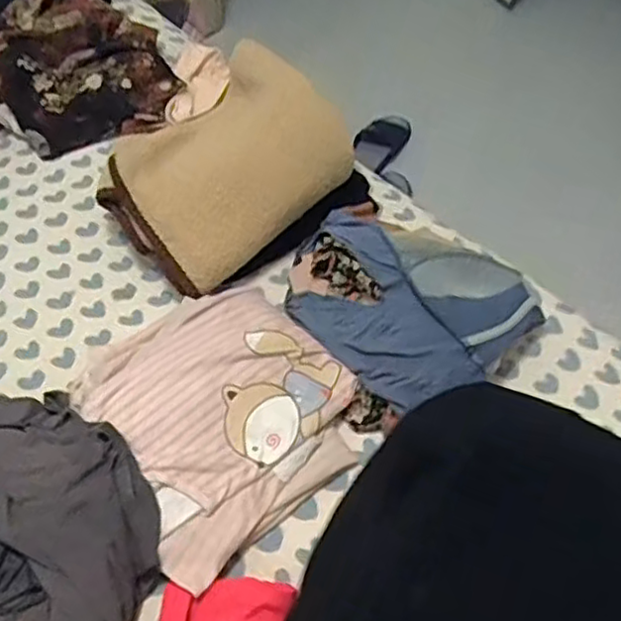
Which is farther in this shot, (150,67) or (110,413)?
(150,67)

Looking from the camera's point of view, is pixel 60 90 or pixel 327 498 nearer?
pixel 327 498

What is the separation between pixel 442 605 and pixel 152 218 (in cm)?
59.9

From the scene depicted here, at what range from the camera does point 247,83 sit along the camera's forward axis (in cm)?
92.9

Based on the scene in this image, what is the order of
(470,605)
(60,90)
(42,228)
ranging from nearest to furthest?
(470,605), (42,228), (60,90)

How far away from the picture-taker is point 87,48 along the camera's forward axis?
1.13 meters

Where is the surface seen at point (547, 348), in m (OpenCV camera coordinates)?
(0.295, 0.047, 0.864)

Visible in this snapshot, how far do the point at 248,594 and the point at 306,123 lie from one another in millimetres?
556

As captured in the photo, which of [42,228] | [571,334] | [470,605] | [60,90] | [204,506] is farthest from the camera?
[60,90]

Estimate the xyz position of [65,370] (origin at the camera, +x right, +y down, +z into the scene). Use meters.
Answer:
(-0.302, 0.074, 0.848)

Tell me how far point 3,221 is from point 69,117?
20.4 centimetres

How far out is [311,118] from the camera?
0.88 m

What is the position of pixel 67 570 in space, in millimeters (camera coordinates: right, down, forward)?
(-229, 245, 654)

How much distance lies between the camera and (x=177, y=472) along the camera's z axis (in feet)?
2.35

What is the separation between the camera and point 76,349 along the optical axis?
0.87 metres

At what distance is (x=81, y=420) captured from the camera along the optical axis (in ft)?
2.44

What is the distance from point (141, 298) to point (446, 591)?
587mm

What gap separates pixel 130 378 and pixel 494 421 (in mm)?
432

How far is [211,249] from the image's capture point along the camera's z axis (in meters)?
0.87

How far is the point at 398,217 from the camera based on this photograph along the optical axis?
39.15 inches

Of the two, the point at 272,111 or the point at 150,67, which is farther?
the point at 150,67

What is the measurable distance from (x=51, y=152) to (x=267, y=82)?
38.2cm

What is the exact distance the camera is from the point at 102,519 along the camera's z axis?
65.9cm
